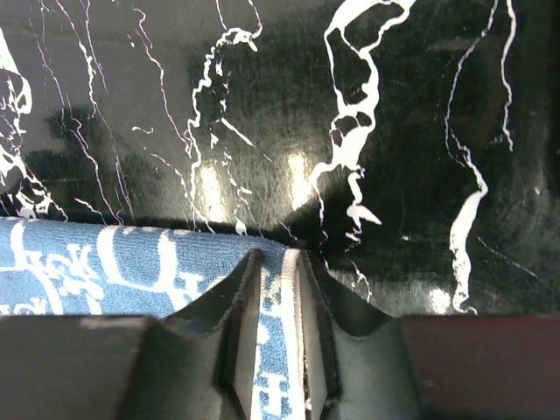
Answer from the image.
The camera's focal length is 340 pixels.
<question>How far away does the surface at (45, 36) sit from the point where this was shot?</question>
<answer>I'd estimate 16.9cm.</answer>
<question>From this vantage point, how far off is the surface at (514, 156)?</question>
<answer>It's about 10.9cm away.</answer>
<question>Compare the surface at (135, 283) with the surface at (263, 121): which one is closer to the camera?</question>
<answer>Looks like the surface at (263, 121).</answer>
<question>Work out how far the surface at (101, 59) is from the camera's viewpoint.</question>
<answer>Somewhere near 16.0cm.</answer>
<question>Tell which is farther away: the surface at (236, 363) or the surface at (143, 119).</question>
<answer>The surface at (143, 119), by depth.</answer>
